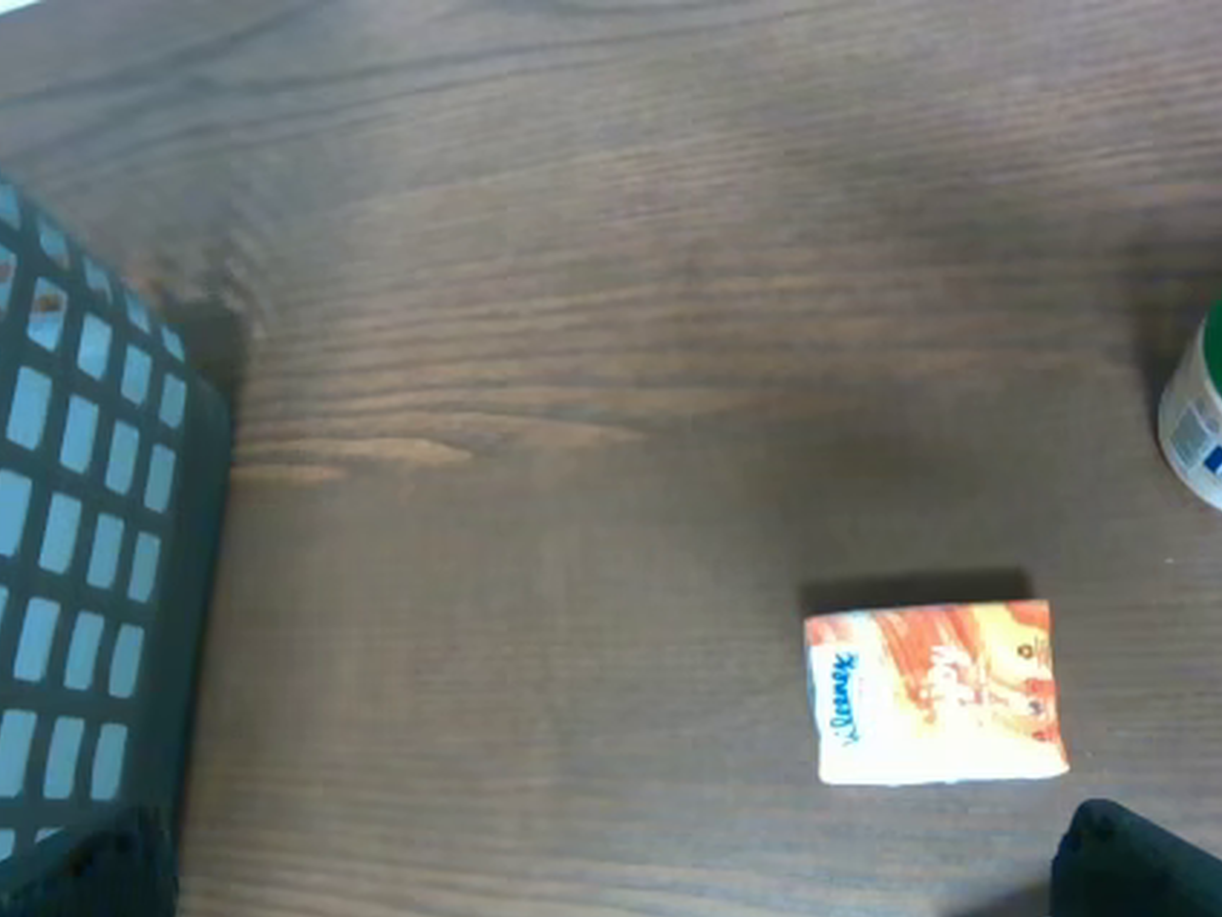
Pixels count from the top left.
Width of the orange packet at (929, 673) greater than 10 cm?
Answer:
Nope
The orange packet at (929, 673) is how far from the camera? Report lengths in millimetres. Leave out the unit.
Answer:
283
